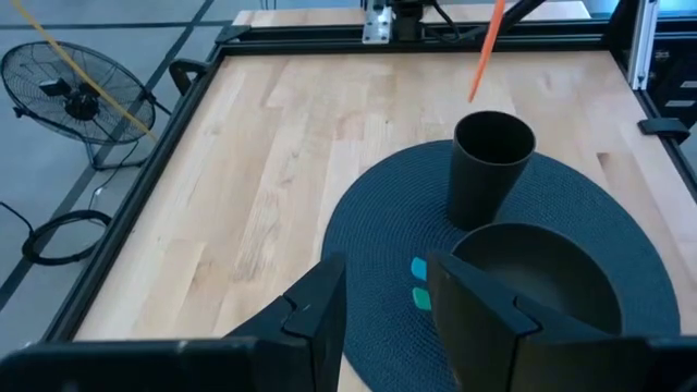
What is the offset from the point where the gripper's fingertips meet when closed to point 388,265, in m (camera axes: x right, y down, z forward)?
(0.033, 0.058, 0.306)

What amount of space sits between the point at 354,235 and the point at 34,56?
5.564 ft

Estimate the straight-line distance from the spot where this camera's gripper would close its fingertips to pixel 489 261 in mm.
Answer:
296

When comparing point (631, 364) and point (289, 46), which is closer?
point (631, 364)

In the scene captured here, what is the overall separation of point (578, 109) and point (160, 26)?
312.0 cm

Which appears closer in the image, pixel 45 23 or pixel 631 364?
pixel 631 364

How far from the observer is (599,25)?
2.094 feet

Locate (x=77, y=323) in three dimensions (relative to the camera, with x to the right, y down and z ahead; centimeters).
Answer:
(-31.5, 14.3, 40.2)

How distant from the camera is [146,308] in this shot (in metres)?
0.41

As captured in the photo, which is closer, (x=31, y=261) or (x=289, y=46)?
(x=289, y=46)

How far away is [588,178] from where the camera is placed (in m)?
0.47

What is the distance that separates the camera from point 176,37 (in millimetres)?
2617

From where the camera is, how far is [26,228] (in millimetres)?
1603

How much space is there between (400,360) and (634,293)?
10.23 inches

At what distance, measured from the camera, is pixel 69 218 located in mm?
1365

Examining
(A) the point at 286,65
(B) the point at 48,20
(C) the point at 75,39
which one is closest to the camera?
(A) the point at 286,65

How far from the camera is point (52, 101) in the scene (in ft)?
5.05

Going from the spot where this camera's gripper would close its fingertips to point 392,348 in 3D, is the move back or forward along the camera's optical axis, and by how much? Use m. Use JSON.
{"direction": "forward", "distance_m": 0.251}

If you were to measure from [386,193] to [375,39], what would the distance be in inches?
13.69

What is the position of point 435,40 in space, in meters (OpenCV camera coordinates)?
(0.157, -0.298, 0.658)

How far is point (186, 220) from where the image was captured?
48.0 centimetres

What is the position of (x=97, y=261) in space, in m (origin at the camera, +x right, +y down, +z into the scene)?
(-0.317, 0.078, 0.436)

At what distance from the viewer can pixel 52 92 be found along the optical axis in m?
1.46

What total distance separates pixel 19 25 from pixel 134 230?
147.10 inches

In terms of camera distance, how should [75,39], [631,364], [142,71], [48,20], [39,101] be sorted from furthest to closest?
[48,20]
[75,39]
[142,71]
[39,101]
[631,364]

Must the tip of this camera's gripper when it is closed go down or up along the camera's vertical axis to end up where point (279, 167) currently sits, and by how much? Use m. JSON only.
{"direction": "up", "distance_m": 0.067}

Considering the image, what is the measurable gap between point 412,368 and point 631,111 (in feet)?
1.67
